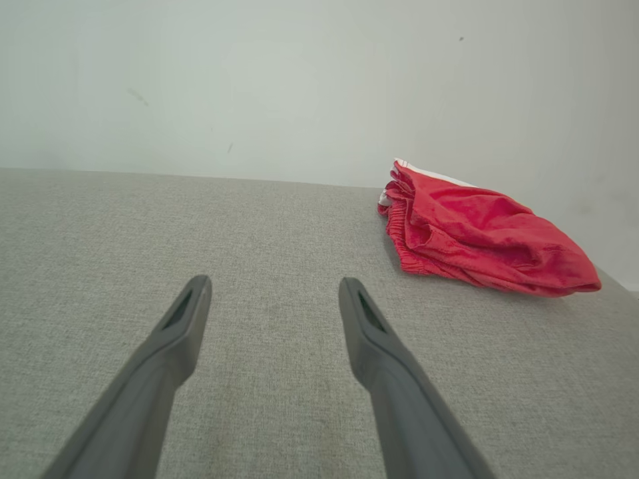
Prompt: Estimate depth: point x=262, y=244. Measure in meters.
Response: About 0.283 m

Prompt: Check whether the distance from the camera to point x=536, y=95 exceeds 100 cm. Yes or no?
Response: No

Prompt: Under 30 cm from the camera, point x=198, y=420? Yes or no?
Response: Yes

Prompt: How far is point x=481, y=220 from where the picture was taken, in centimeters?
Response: About 32.2 cm

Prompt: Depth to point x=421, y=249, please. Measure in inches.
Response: About 10.3 in

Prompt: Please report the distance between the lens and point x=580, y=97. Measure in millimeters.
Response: About 600 mm

